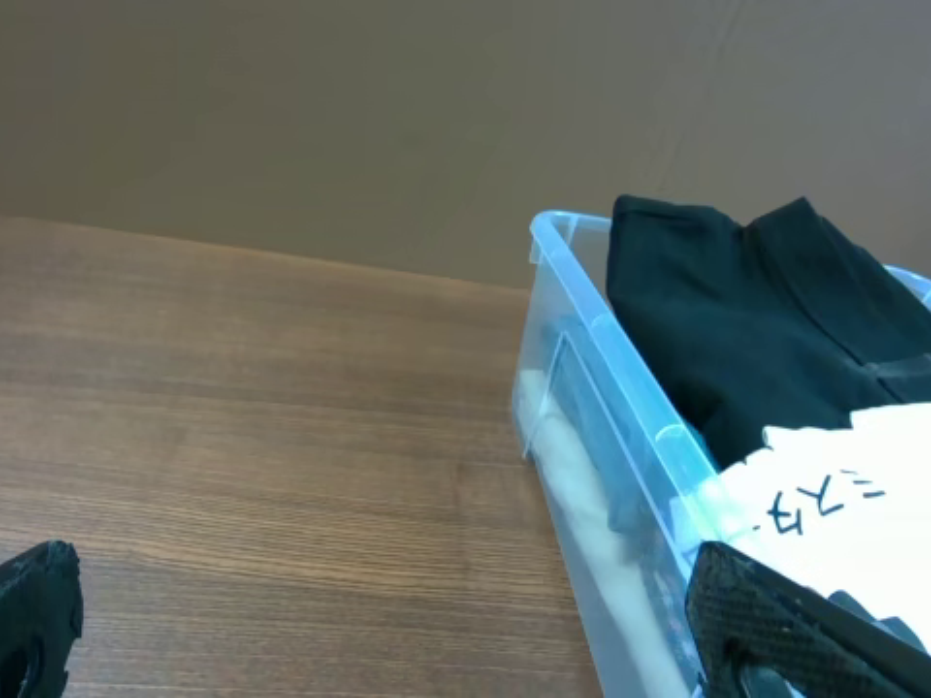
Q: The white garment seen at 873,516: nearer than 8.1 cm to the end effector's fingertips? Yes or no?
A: no
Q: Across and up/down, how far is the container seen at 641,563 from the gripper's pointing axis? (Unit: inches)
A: 4.1 to the right, then 4.8 down
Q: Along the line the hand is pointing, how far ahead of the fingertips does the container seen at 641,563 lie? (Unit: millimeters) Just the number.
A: 123
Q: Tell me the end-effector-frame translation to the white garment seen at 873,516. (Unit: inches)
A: 6.4 to the right, then 2.7 down, then 3.6 forward
